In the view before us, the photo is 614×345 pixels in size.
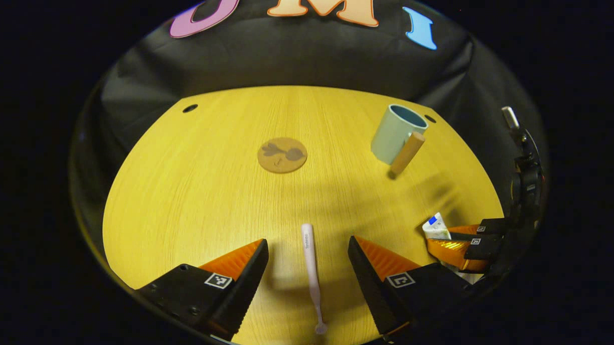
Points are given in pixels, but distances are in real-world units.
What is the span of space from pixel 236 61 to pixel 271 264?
536mm

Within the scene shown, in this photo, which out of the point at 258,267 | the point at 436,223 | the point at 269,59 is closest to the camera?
the point at 258,267

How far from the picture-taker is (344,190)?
0.695 ft

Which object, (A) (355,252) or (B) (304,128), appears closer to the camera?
(A) (355,252)

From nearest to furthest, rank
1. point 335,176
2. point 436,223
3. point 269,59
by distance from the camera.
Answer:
point 436,223
point 335,176
point 269,59

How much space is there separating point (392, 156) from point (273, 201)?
0.202 meters

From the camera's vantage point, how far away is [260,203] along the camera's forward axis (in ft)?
0.619

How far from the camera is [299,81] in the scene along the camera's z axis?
1.411ft

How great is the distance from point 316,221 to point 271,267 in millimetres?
79

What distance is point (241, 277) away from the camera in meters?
0.073

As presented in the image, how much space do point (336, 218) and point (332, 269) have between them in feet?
0.227

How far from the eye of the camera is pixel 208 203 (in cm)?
18.0

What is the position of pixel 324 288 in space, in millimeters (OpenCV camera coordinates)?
(18, 139, 127)

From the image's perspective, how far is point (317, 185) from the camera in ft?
0.689

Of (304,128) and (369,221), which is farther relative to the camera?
(304,128)

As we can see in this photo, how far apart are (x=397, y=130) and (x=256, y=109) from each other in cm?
29.7

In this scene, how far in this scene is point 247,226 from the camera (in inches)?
6.60

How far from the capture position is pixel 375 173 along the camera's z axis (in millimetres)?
237

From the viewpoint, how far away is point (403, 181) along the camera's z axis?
0.229 metres

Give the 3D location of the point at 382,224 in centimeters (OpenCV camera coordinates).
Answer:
(9.9, 7.7, 18.3)

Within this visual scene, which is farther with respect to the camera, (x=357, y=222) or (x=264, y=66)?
(x=264, y=66)

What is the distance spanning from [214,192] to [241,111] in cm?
23.5

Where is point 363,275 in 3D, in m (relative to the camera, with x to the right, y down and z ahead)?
(0.040, 0.083, 0.086)
